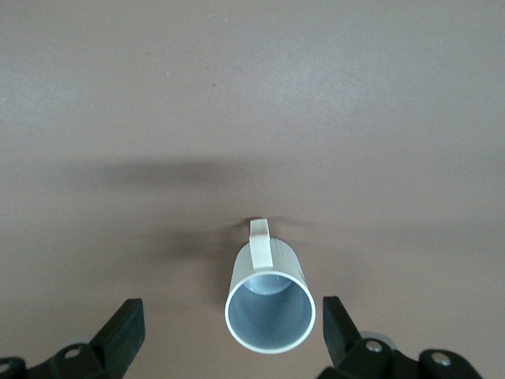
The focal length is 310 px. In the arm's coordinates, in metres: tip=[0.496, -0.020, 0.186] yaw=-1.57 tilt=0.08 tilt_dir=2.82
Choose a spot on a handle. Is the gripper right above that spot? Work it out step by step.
Handle: at (260, 241)
Going straight down, the gripper lands at: (247, 211)
Error right in the image ≈ 0.014 m
Error up in the image ≈ -0.013 m
Image right, in the arm's axes = (cos(yaw), sin(yaw)) = (cos(-1.57), sin(-1.57)) = (0.001, -1.000)
Image up, in the arm's axes = (-sin(yaw), cos(yaw)) = (1.000, 0.001)
Move = error right × image right + error up × image up = 0.014 × (0.001, -1.000) + (-0.013) × (1.000, 0.001) = (-0.013, -0.014) m
Target = tip + move = (0.496, -0.020) + (-0.013, -0.014) = (0.483, -0.034) m
Distance to move = √((-0.013)² + (-0.014)²) = 0.019 m
Lined up (within 0.02 m)? 0.019 < 0.02, so yes
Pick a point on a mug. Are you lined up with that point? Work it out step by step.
Mug: at (269, 304)
Going straight down, the gripper lands at: (247, 211)
Error right in the image ≈ 0.024 m
Error up in the image ≈ -0.106 m
Image right, in the arm's axes = (cos(yaw), sin(yaw)) = (cos(-1.57), sin(-1.57)) = (0.001, -1.000)
Image up, in the arm's axes = (-sin(yaw), cos(yaw)) = (1.000, 0.001)
Move = error right × image right + error up × image up = 0.024 × (0.001, -1.000) + (-0.106) × (1.000, 0.001) = (-0.106, -0.024) m
Target = tip + move = (0.496, -0.020) + (-0.106, -0.024) = (0.390, -0.044) m
Distance to move = √((-0.106)² + (-0.024)²) = 0.109 m
Lined up (within 0.02 m)? 0.109 ≥ 0.02, so no
